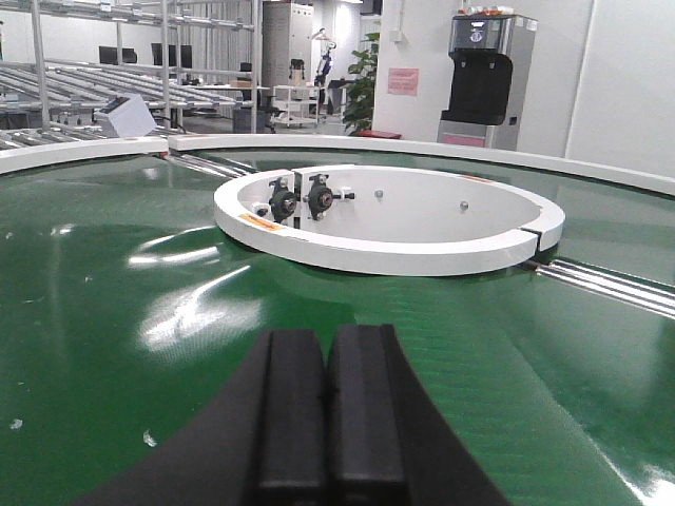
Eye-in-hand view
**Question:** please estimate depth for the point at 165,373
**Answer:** 0.420 metres.

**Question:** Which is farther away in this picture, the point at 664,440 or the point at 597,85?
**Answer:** The point at 597,85.

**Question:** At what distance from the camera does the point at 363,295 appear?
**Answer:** 0.590 metres.

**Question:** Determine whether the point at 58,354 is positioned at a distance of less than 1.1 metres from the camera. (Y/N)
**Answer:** Y.

